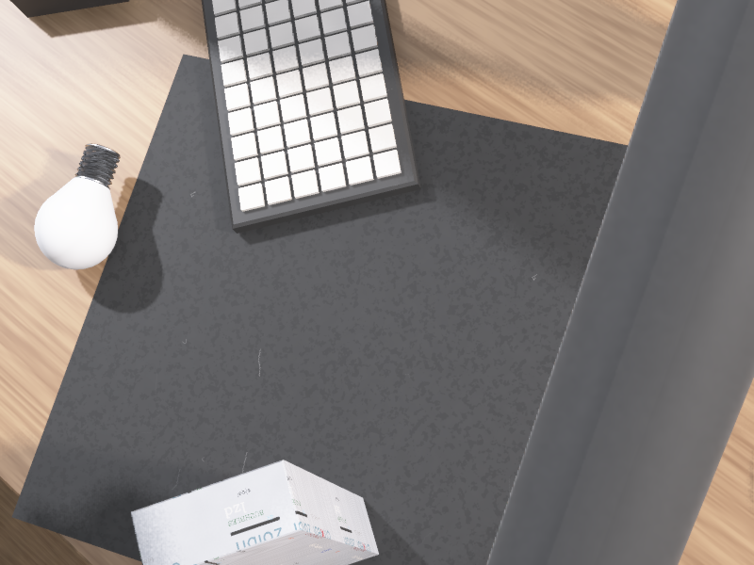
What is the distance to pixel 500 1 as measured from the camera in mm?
856

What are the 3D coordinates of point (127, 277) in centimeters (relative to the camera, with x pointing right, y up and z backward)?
(-17.2, 0.4, -86.2)

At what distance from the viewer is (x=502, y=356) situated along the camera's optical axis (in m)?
0.786

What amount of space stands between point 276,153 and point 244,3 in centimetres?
12.0

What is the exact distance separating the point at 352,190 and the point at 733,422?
0.493 metres

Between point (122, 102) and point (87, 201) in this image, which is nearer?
point (87, 201)

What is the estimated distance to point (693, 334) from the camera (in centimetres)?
33.3

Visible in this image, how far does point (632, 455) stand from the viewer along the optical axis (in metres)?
0.346

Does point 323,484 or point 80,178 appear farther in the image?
point 80,178

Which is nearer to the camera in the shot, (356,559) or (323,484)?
(323,484)

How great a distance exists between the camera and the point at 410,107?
84.9cm

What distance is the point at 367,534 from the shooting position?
0.755m

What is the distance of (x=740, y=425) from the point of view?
74.2 cm

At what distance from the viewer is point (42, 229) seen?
82.8cm

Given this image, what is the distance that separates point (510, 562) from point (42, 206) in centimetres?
54.8

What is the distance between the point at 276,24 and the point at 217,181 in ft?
0.387

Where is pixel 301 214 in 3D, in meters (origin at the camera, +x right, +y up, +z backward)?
(-0.051, 0.046, -0.836)
